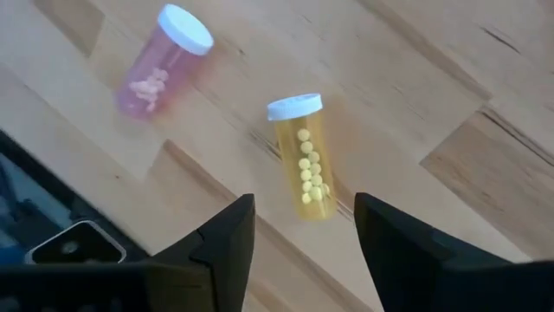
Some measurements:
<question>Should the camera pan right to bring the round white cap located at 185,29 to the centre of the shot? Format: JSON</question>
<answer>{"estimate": "no"}</answer>
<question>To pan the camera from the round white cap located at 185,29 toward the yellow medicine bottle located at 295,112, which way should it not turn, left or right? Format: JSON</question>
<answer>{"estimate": "left"}</answer>
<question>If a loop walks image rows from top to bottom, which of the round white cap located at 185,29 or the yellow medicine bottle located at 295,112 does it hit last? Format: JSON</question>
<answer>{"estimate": "the yellow medicine bottle"}</answer>
